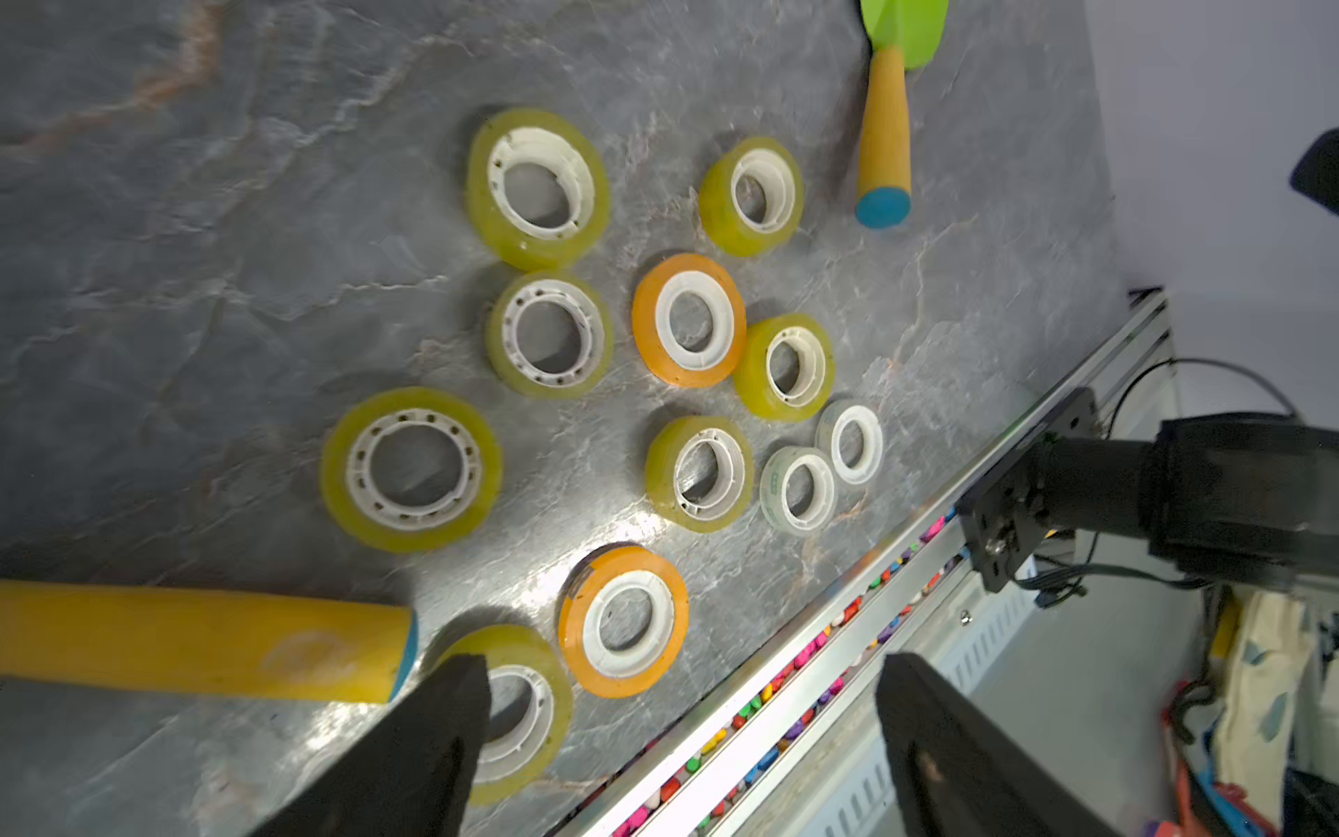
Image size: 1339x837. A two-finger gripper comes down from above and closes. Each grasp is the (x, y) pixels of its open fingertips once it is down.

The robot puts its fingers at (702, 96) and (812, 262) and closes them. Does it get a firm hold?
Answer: Yes

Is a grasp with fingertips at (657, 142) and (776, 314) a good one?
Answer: No

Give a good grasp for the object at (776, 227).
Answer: [[713, 129], [777, 271]]

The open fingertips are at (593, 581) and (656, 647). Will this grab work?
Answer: No

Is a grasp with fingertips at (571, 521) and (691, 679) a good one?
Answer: Yes

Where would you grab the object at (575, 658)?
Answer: [[568, 551], [678, 672]]

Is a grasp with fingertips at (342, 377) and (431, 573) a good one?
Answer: Yes

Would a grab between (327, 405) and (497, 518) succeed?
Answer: Yes

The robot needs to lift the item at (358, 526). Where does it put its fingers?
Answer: [[285, 481], [528, 455]]

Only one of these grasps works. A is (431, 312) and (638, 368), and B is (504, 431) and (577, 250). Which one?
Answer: A

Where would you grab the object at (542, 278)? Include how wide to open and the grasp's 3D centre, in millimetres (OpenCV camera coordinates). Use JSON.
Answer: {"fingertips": [[409, 338], [653, 342]], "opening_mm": 89, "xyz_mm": [-48, -25, 175]}

